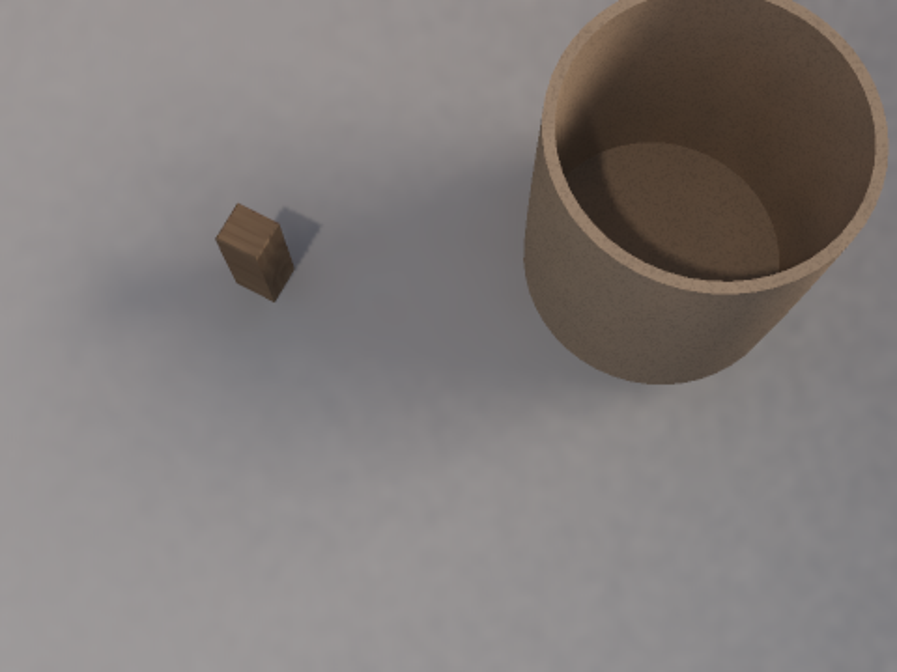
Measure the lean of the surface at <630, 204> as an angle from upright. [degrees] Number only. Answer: 90
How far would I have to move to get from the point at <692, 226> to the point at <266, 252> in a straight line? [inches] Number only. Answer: 8
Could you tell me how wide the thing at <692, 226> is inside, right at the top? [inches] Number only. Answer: 5
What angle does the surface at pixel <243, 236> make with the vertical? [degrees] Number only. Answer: 90
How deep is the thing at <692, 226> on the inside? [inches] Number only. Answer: 5
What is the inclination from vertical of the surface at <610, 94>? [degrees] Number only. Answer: 1
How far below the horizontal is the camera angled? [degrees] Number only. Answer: 73
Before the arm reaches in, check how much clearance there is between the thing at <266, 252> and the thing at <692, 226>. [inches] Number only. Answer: 4
